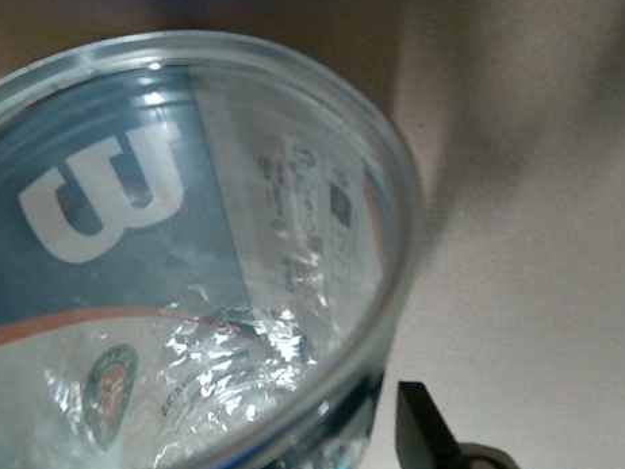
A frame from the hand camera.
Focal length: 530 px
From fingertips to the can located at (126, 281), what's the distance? 62 mm.
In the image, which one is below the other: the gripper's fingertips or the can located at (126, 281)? The gripper's fingertips.
